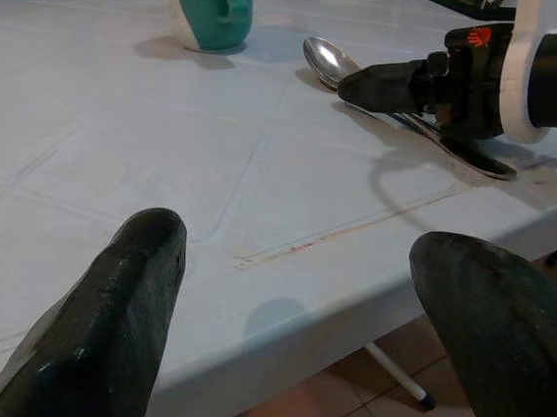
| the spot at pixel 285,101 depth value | 28.5 centimeters |
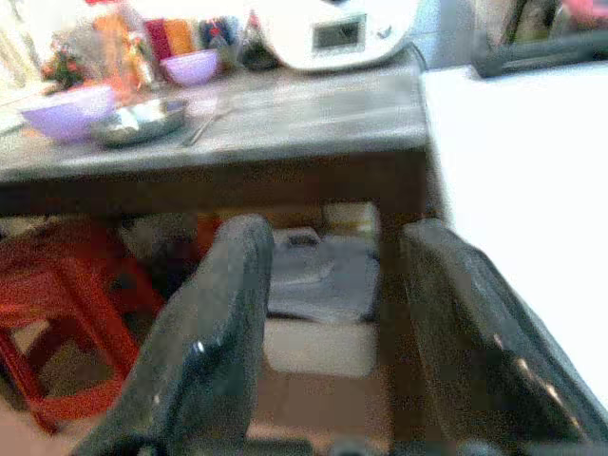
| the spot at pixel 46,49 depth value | 119.1 centimeters |
